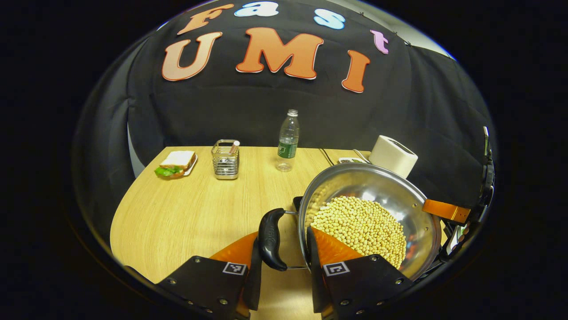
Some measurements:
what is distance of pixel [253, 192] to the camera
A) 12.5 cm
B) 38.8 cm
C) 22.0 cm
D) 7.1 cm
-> B) 38.8 cm
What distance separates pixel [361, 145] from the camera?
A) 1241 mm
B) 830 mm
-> B) 830 mm
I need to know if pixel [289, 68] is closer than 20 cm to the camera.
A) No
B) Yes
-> A) No
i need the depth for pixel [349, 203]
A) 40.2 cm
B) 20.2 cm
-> B) 20.2 cm
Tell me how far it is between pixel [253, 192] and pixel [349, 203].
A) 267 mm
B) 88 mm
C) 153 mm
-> A) 267 mm
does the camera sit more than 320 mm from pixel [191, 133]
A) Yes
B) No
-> A) Yes
